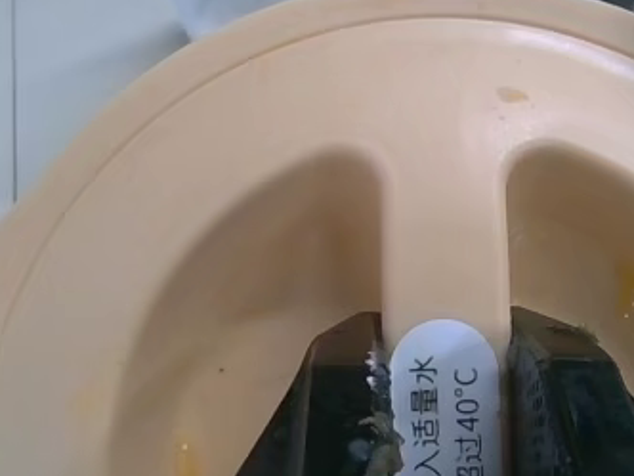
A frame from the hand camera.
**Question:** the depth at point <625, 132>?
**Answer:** roughly 10.1 centimeters

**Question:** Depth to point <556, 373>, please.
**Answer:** roughly 7.1 centimeters

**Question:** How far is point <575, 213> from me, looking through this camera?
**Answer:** roughly 10.7 centimeters

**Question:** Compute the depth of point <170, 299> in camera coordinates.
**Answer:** roughly 10.2 centimeters

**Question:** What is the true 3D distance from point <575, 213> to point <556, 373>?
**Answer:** roughly 4.3 centimeters

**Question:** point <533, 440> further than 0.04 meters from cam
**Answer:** yes

